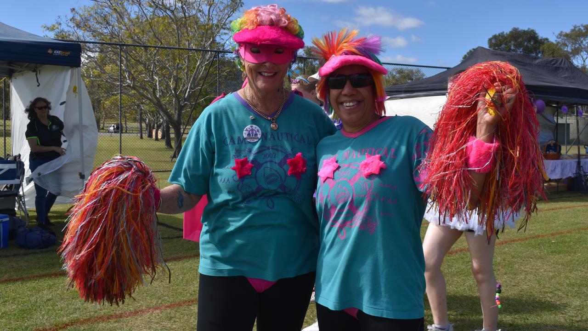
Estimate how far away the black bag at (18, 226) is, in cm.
589.8
